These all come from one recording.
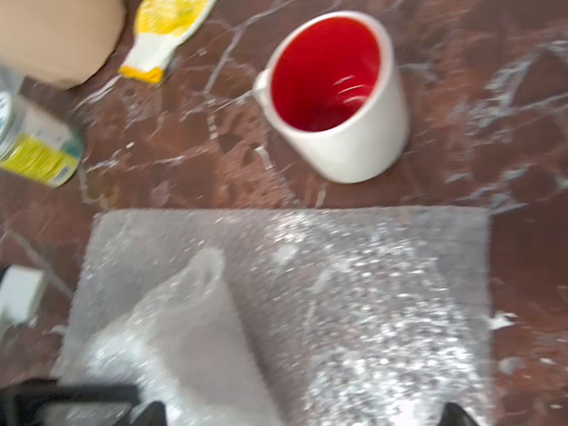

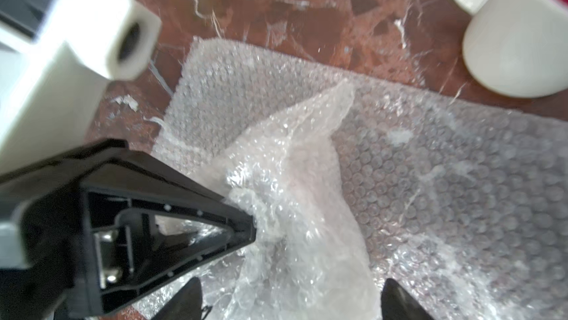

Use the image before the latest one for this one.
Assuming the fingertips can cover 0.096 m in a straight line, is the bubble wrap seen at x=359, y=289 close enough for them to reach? no
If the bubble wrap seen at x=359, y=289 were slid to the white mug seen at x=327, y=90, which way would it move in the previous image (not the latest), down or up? up
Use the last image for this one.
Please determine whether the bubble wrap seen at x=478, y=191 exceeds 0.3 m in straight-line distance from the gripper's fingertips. no
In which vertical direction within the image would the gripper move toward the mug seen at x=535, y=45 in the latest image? up
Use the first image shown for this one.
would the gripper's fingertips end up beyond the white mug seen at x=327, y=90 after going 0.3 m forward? yes
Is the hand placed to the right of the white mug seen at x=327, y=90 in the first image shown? no
